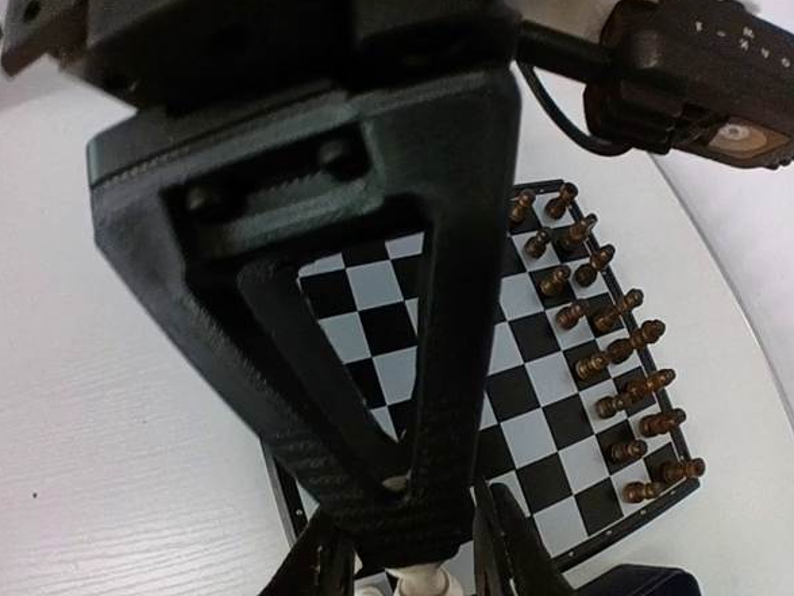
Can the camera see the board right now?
Yes

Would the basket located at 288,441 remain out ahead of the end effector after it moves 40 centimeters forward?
No basket in view, so I can't say.

